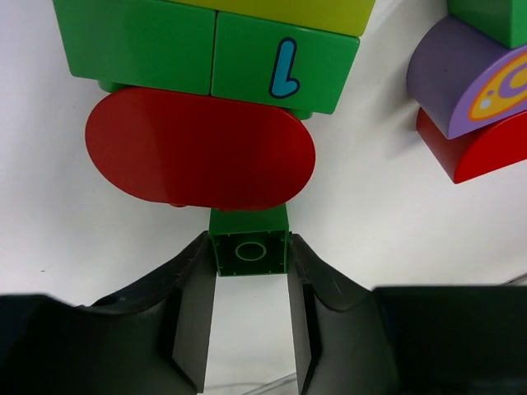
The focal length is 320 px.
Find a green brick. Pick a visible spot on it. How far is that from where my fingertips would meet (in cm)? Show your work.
Where the fingertips would meet: pixel (251, 238), depth ~ 14.9 cm
Green brick: pixel (257, 51), depth ~ 7.1 cm
Forward = object depth - fingertip depth = 7.1 - 14.9 = -7.8 cm
Right of the fingertips ~ 0.5 cm
Down from the fingertips ~ -5.1 cm
Total distance = sqrt(forward**2 + right**2 + down**2) = sqrt((-7.8)**2 + 0.5**2 + (-5.1)**2) = 9.3 cm
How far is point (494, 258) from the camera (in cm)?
18.6
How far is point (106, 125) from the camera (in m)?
0.082
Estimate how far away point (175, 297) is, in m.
0.079
